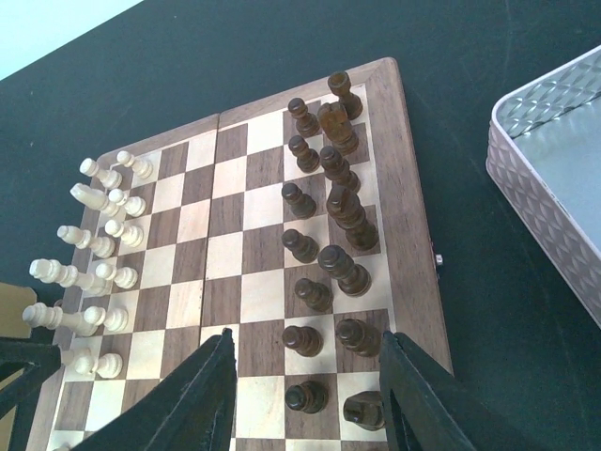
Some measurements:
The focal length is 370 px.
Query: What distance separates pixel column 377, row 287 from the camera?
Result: roughly 7.8 inches
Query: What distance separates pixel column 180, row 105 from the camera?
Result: roughly 14.6 inches
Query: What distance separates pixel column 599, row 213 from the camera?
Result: roughly 7.4 inches
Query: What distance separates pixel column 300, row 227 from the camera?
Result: roughly 9.1 inches
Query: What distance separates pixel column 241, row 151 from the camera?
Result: roughly 10.9 inches
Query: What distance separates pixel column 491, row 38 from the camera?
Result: roughly 10.1 inches
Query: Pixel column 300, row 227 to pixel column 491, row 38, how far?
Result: roughly 7.5 inches
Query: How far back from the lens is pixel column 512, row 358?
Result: roughly 7.1 inches
